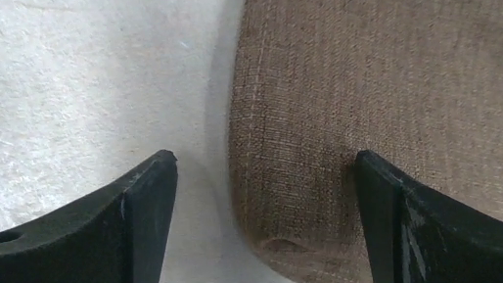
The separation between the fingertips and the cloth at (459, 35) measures 3.8in.
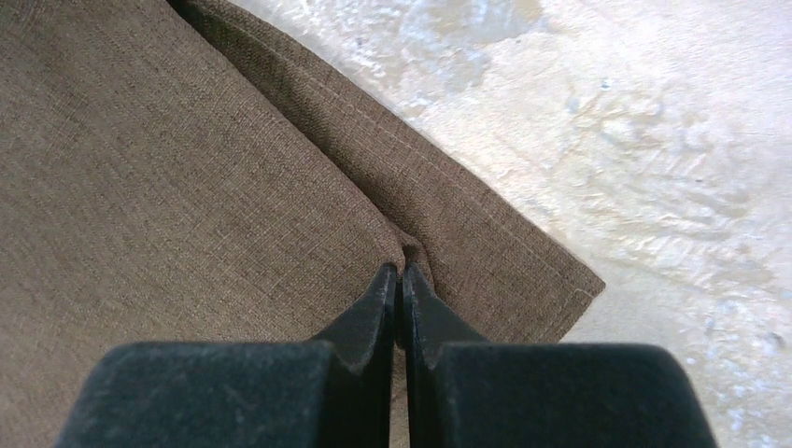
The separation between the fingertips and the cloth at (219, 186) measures 3.0in.
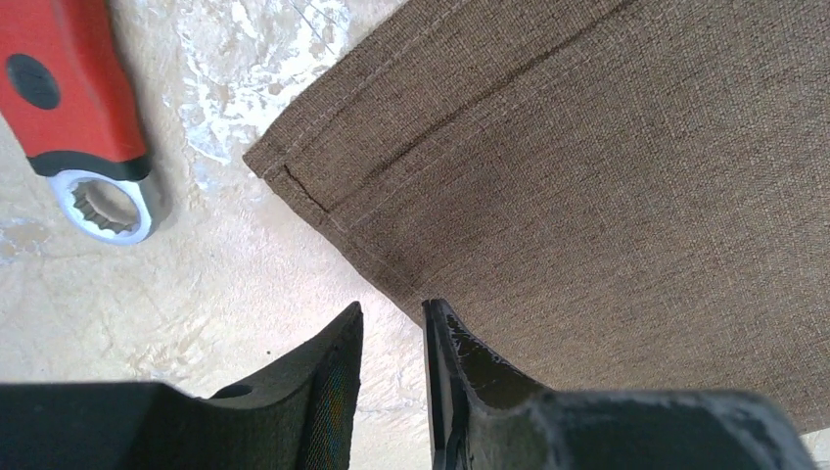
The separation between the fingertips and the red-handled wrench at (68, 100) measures 4.5in.
